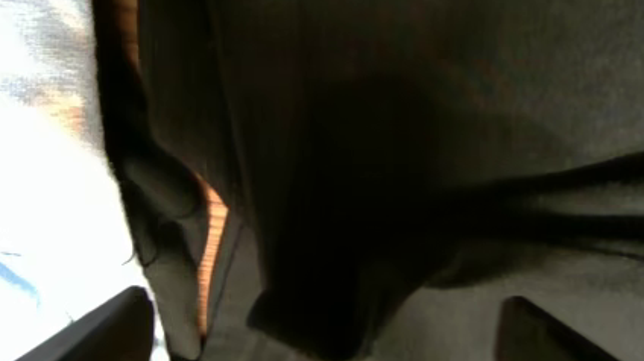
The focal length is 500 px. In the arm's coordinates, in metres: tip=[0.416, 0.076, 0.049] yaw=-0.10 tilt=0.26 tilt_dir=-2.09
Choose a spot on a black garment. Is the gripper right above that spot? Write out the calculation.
Black garment: at (477, 55)
Going straight down, the gripper lands at: (347, 151)
Gap right in the picture ~ 0.028 m
Gap up in the picture ~ 0.031 m
Picture right, in the arm's axes = (cos(yaw), sin(yaw)) = (cos(-0.10), sin(-0.10)) = (0.995, -0.100)
Picture up, in the arm's axes = (-sin(yaw), cos(yaw)) = (0.100, 0.995)
Move = gap right * picture right + gap up * picture up = 0.028 * (0.995, -0.100) + 0.031 * (0.100, 0.995) = (0.031, 0.028) m
Target = tip + move = (0.416, 0.076) + (0.031, 0.028) = (0.447, 0.104) m
Distance to move = sqrt(0.031**2 + 0.028**2) = 0.042 m
Lined up (within 0.02 m)? 0.042 >= 0.02, so no
